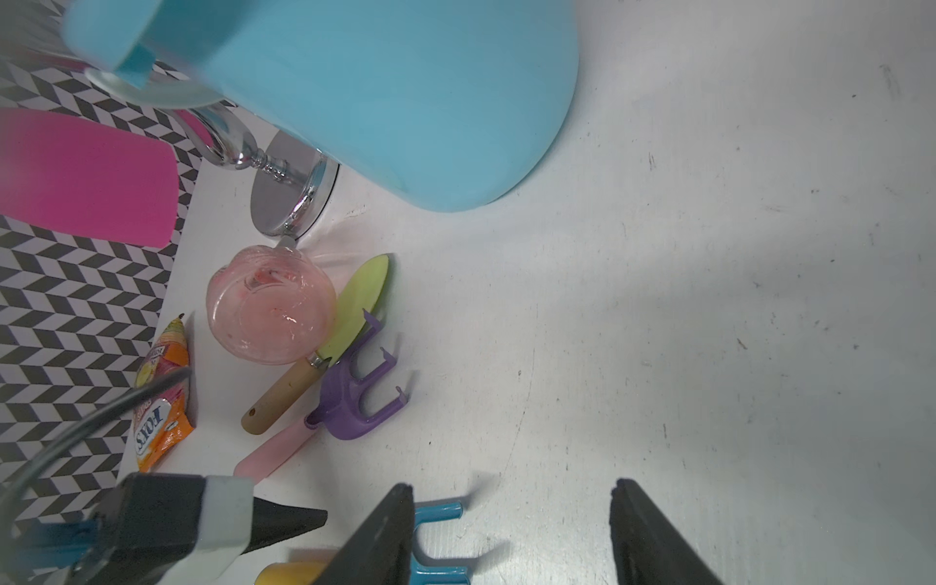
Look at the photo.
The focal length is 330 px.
**Question:** Say whether the purple fork near column 354, row 399 is less than 40 cm from the pincer tips.
**Answer:** Yes

